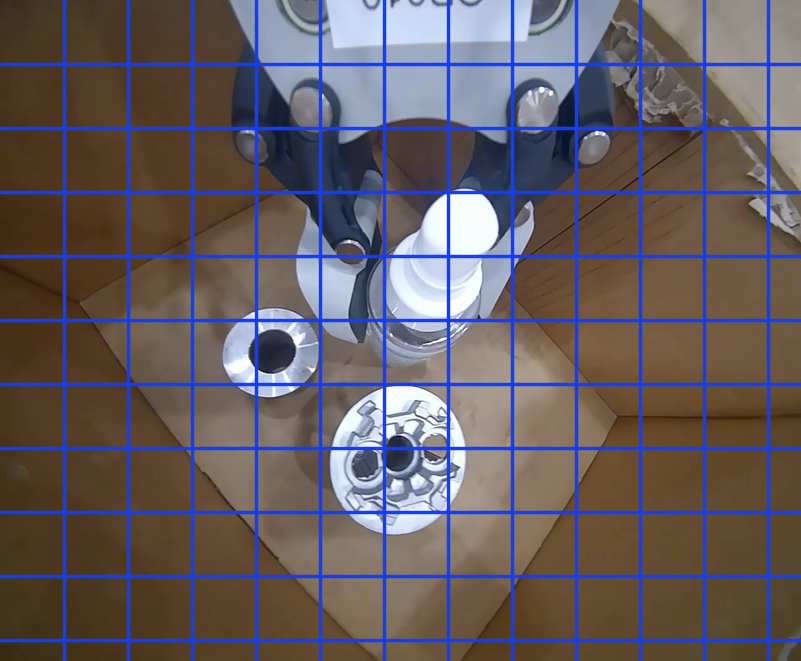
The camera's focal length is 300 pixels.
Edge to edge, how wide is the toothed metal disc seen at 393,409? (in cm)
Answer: 6.0
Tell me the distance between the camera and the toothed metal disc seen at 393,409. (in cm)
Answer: 13.3
